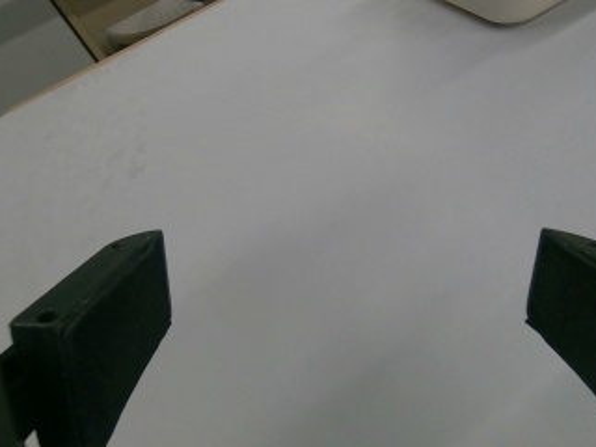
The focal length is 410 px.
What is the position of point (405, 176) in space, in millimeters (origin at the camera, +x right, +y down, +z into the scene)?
(55, -24, 205)

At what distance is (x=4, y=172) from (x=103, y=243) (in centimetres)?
14.6

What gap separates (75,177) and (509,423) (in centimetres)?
28.9

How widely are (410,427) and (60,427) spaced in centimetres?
11.5

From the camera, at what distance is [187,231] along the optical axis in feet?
0.735

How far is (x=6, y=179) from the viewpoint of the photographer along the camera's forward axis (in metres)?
0.307

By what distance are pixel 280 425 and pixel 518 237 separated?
124mm

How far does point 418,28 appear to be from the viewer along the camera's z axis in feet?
0.919

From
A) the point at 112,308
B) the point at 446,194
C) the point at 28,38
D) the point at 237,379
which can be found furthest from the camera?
the point at 28,38

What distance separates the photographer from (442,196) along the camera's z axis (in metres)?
0.192

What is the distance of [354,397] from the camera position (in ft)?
0.492

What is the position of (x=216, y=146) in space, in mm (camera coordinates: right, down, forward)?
(-52, -50, 262)

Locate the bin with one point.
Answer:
(505, 8)

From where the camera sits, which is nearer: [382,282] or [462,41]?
[382,282]

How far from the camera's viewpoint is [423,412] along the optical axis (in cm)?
14.1

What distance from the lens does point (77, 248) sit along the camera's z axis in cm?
24.0

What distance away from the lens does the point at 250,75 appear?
0.302 metres

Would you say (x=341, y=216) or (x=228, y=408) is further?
(x=341, y=216)
